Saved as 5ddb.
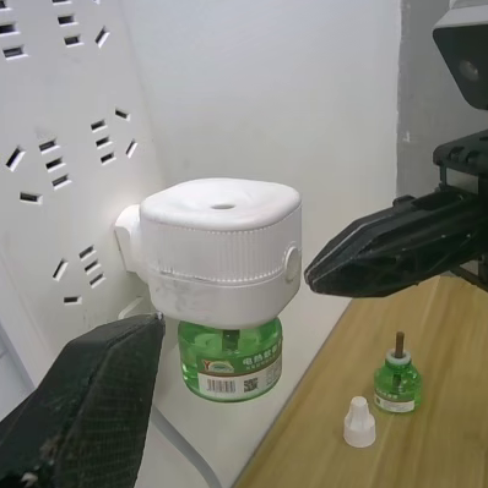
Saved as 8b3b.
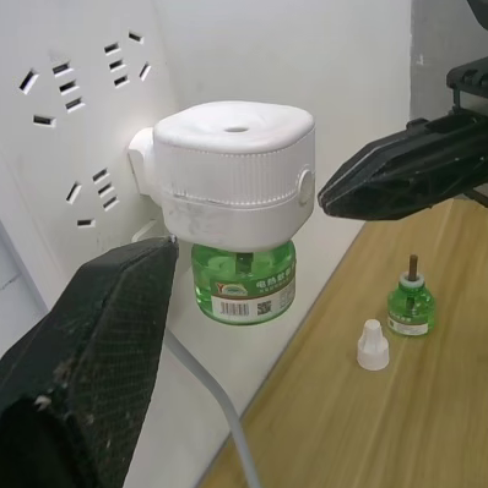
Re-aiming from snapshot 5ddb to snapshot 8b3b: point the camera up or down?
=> down
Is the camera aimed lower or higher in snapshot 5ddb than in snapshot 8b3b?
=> higher
